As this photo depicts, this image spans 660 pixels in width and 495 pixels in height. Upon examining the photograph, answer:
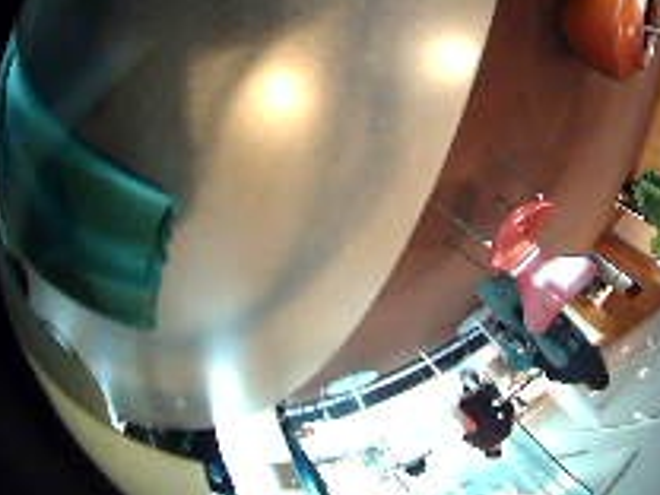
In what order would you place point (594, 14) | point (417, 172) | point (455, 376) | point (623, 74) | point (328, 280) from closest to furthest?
point (417, 172), point (328, 280), point (594, 14), point (623, 74), point (455, 376)

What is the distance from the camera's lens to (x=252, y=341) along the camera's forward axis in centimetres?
11.9

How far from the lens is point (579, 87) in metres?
0.74

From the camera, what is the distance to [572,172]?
53.95 inches

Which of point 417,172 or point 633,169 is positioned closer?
point 417,172

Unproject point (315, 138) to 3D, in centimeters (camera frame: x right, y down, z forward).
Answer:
(-0.5, -2.8, 6.1)

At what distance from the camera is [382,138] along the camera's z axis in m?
0.06

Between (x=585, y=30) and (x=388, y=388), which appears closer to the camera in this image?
(x=585, y=30)

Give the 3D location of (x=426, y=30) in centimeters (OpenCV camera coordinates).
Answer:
(2.2, -5.8, 4.3)

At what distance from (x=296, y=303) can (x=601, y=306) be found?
7.44 m

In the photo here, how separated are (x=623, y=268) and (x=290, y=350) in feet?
25.01

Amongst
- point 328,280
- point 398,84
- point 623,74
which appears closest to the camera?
point 398,84

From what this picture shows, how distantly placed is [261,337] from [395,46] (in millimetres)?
129

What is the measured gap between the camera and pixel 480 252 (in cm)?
165.3

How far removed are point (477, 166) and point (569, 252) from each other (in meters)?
3.74

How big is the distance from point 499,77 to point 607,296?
275.12 inches

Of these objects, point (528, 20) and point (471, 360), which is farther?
point (471, 360)

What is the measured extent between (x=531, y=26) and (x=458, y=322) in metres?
2.90

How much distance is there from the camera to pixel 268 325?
113mm

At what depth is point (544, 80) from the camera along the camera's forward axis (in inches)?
27.88

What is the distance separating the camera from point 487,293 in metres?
1.94

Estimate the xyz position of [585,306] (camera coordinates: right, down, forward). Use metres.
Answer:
(5.892, 2.079, 3.775)

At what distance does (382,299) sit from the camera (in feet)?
5.38
